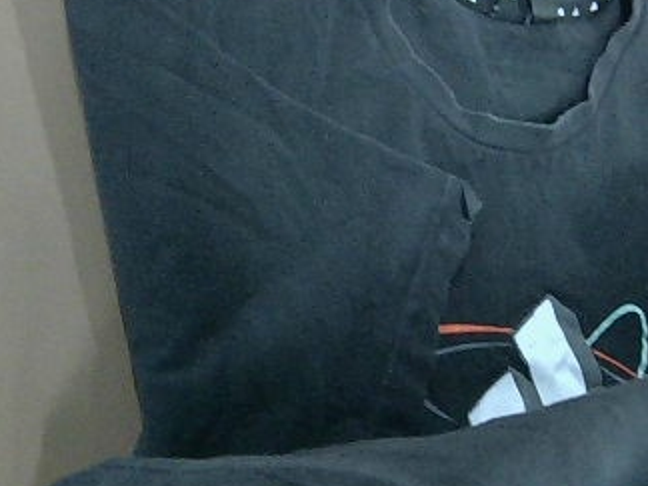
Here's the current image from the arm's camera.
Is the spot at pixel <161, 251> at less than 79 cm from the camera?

yes

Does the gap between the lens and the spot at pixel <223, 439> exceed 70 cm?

no

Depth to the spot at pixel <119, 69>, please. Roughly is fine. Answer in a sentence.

The spot at pixel <119, 69> is at a depth of 36 cm.

